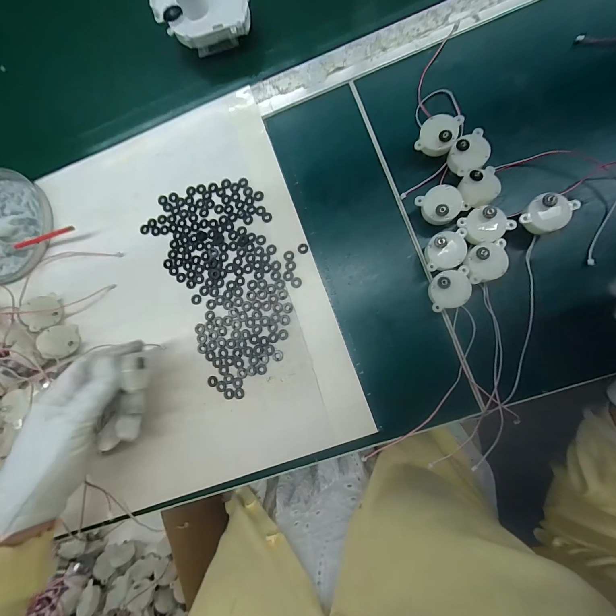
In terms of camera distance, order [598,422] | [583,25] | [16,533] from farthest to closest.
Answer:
[583,25] > [598,422] > [16,533]

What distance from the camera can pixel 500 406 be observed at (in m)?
0.257

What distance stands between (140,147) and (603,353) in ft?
1.547

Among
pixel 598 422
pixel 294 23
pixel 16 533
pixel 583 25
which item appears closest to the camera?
pixel 16 533

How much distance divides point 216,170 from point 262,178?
0.171 feet

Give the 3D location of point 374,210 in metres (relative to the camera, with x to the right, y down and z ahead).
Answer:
(0.065, -0.095, 0.291)

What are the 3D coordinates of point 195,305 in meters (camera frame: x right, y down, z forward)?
(-0.116, -0.003, 0.306)

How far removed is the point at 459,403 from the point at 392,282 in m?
0.123

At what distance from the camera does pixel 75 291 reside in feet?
1.080

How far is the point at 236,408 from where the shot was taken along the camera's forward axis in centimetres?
29.0

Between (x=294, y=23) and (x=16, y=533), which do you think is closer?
(x=16, y=533)

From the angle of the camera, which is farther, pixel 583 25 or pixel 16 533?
pixel 583 25

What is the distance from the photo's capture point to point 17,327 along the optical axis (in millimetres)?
298

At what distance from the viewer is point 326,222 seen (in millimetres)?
298

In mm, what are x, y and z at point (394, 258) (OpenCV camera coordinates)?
(83, -47, 286)

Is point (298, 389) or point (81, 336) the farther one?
point (81, 336)

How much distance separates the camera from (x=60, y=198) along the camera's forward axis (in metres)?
0.341

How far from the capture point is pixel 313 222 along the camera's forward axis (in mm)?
300

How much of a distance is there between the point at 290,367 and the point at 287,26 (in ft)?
3.151

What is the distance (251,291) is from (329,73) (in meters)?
0.240

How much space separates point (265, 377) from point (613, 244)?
0.324 meters

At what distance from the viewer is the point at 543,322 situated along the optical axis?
0.274 metres

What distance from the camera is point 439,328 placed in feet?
0.897
